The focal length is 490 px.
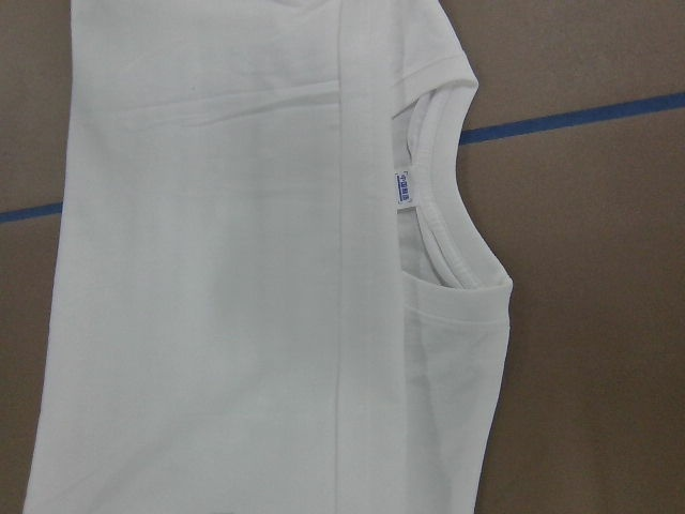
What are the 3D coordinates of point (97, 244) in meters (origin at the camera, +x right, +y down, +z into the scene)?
(-0.206, -0.009, 0.415)

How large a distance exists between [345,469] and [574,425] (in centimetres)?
14.2

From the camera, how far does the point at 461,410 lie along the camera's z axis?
1.004ft

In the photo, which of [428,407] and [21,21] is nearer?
[428,407]

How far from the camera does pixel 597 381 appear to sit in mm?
290

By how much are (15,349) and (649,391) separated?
18.61 inches

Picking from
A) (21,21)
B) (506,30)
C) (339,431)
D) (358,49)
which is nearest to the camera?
(339,431)

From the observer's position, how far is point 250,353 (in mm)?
355

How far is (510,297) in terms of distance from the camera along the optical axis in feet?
1.030

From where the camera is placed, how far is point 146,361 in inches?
14.92

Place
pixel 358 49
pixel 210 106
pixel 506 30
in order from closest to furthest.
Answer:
pixel 506 30
pixel 358 49
pixel 210 106

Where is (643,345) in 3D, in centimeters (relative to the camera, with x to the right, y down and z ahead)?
(17.5, 5.2, 28.8)

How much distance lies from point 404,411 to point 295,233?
145 millimetres

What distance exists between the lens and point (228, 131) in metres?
0.401

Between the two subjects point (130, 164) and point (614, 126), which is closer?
point (614, 126)

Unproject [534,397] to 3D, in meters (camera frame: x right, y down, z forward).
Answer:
(0.115, 0.086, 0.298)

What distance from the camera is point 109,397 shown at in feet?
1.251

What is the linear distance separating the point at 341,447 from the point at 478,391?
9.6cm

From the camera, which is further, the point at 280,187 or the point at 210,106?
the point at 210,106

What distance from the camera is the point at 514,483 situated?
0.957ft

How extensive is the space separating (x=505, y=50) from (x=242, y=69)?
0.208 metres

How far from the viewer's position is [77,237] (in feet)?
1.389
